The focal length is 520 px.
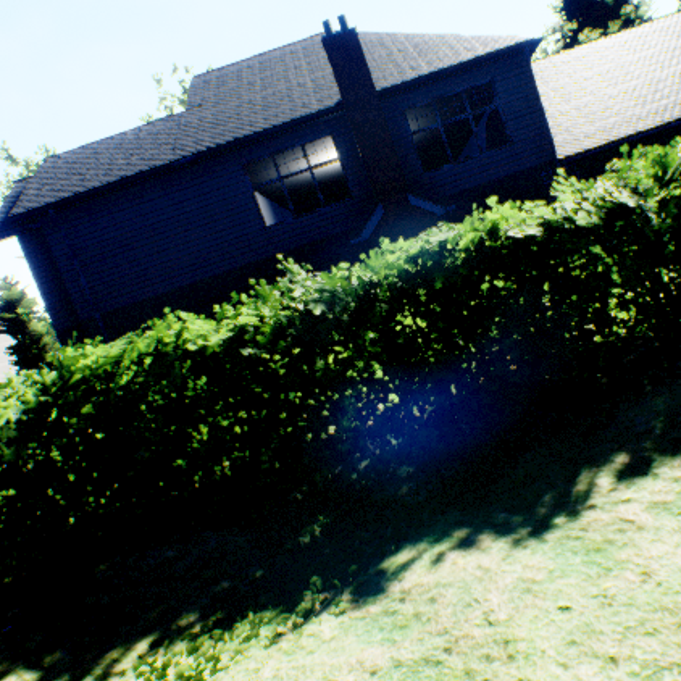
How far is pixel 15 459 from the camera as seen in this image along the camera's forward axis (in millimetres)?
6224

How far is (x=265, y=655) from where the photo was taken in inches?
153

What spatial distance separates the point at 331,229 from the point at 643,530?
43.2ft

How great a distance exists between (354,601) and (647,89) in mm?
17967

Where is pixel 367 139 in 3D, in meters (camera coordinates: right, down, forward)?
(0.81, -5.77, 14.52)

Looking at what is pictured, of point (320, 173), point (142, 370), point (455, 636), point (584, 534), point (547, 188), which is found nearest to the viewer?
point (455, 636)

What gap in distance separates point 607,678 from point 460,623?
0.98m

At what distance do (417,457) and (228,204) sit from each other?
11766 millimetres

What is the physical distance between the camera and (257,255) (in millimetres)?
15904

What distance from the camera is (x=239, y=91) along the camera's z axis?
17.9 m

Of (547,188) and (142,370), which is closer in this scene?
(142,370)

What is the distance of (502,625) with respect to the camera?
318 centimetres

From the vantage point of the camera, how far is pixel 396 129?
15.0 m

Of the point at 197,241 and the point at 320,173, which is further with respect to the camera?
the point at 320,173

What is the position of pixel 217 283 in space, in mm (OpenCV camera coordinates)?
(-3621, -1785, 16137)

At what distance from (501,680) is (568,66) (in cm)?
2063

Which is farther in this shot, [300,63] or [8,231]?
[300,63]

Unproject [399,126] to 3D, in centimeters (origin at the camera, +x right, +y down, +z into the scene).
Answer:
(179, -637, 1495)

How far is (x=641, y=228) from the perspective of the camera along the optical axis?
5580 mm

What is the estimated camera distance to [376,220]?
579 inches

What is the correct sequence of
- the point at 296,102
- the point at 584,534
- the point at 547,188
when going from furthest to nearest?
the point at 296,102 → the point at 547,188 → the point at 584,534

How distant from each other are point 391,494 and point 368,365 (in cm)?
177

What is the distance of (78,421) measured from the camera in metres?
6.61
